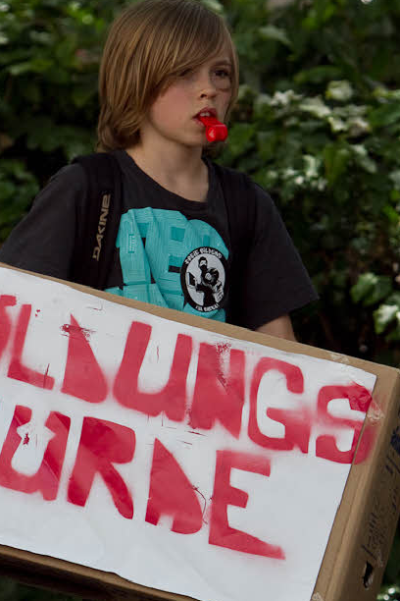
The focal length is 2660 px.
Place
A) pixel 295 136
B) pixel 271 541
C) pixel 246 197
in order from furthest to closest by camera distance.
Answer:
pixel 295 136
pixel 246 197
pixel 271 541

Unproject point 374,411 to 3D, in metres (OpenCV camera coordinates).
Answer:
(0.30, 0.19, 4.56)

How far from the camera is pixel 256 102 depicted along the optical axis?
8081 millimetres

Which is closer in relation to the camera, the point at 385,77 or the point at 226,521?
the point at 226,521

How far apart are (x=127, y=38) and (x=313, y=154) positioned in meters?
2.51

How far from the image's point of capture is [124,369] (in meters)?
4.69

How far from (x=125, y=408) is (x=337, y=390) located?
37 cm

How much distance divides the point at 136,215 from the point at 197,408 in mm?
667

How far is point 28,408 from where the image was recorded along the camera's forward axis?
466 cm

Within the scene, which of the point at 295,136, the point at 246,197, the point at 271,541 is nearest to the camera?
the point at 271,541

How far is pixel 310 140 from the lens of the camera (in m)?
7.77

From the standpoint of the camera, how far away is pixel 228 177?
5.61 meters

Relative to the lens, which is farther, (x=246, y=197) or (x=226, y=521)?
(x=246, y=197)

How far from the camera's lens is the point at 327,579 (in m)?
4.41

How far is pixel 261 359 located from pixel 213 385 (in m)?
0.10

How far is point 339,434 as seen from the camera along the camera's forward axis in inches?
179

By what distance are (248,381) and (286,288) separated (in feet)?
3.13

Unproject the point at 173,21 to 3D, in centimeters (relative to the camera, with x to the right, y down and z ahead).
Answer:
(-5, -56, 531)

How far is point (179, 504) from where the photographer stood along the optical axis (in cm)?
453

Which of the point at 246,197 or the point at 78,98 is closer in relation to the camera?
the point at 246,197

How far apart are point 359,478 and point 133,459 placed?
15.6 inches

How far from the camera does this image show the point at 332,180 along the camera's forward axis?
7572 mm

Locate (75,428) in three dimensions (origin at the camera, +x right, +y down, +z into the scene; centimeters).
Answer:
(-22, 22, 464)
